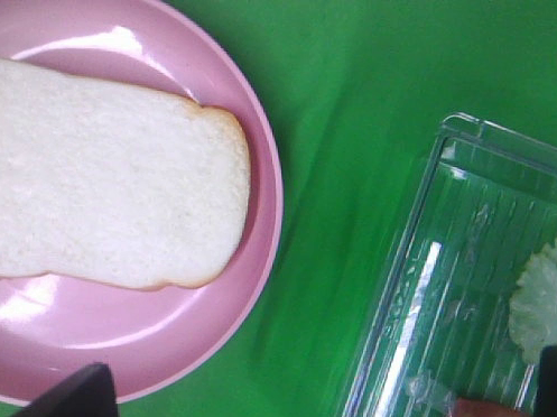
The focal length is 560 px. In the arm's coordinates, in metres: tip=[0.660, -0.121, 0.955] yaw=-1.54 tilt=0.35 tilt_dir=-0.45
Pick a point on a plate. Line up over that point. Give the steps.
Plate: at (30, 331)
Going straight down, the gripper lands at: (254, 292)
Gap right in the picture: about -0.114 m
Gap up in the picture: about -0.023 m
Picture right, in the arm's axes = (cos(yaw), sin(yaw)) = (cos(-1.54), sin(-1.54)) = (0.031, -1.000)
Picture up, in the arm's axes = (-sin(yaw), cos(yaw)) = (1.000, 0.031)
Move = gap right * picture right + gap up * picture up = -0.114 * (0.031, -1.000) + (-0.023) * (1.000, 0.031) = (-0.027, 0.113) m
Target = tip + move = (0.660, -0.121) + (-0.027, 0.113) = (0.633, -0.008) m
Length of the move = sqrt((-0.027)^2 + 0.113^2) = 0.116 m
Lined up before moving (within 0.02 m)? 0.116 >= 0.02, so no
